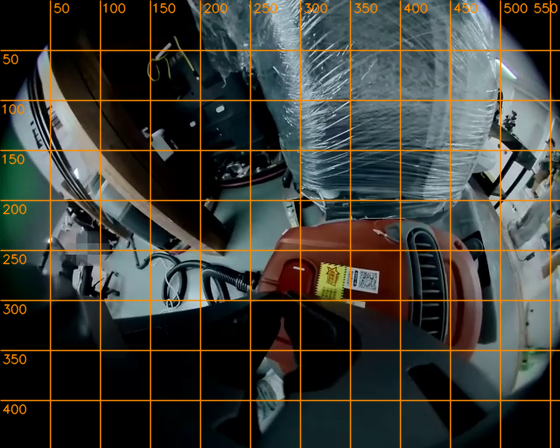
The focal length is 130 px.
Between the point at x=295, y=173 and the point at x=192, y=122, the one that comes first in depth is the point at x=295, y=173.
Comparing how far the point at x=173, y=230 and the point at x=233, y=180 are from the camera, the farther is the point at x=233, y=180.
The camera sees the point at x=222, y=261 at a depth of seven hundred fifteen millimetres.
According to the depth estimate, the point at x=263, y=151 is eight hundred forty-seven millimetres from the camera.
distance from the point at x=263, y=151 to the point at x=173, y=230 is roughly seven hundred thirty-three millimetres
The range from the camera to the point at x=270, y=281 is one hundred forty-seven millimetres.
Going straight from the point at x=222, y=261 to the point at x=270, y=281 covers six hundred seventy-four millimetres.
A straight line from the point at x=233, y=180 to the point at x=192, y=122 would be five hundred eleven millimetres long.
